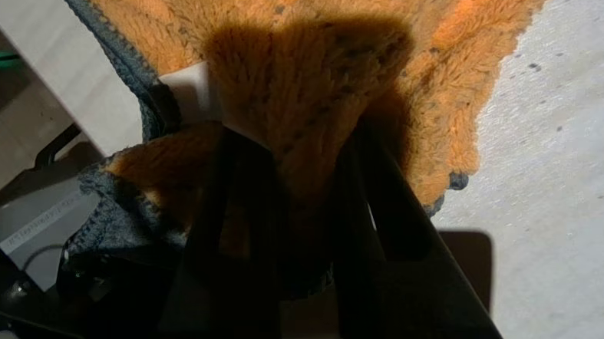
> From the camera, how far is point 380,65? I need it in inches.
It's about 4.2in away.
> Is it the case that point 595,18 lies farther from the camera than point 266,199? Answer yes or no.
Yes.
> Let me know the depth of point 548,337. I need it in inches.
Maybe 6.4in.
